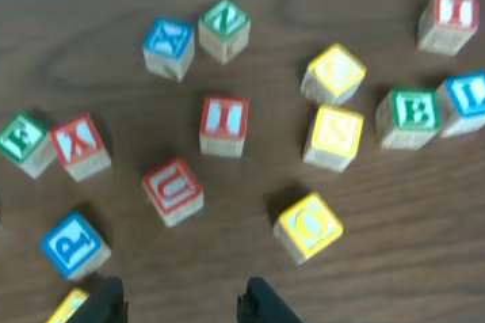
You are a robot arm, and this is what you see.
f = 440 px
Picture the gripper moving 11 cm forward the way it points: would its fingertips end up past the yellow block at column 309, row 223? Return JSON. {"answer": false}
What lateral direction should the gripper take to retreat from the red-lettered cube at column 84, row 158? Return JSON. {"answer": "right"}
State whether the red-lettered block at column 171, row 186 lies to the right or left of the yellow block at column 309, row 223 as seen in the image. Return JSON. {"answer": "left"}
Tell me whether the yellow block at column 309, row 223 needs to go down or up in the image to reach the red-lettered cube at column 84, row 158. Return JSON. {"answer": "up"}
